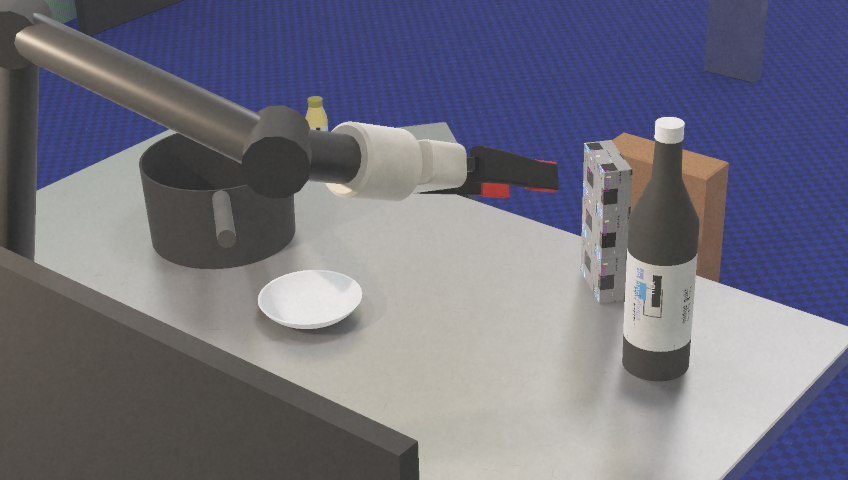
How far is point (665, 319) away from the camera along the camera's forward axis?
5.155 ft

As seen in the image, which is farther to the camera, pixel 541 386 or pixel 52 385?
pixel 541 386

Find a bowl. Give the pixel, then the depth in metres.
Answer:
[310,298], 1.781 metres

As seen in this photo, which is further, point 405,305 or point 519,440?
point 405,305

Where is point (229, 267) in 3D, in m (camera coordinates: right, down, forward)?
(-0.252, 0.036, 1.860)

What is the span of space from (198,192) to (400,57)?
2.859 m

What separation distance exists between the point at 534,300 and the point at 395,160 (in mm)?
658

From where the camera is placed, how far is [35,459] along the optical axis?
50.35 inches

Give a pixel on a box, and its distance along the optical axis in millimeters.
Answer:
(605, 220), 1700 millimeters

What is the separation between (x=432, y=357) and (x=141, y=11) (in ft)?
11.784

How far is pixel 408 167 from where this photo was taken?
1158mm

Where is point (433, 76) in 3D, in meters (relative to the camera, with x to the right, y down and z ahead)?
(0.030, -0.508, 4.459)

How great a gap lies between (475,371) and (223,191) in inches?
16.08

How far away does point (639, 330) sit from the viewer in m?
1.589

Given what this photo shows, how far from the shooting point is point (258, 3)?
5086mm

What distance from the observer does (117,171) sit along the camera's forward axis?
2.119m

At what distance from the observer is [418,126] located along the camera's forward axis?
3076 millimetres

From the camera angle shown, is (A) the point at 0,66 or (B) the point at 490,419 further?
(B) the point at 490,419

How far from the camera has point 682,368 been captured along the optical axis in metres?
1.615
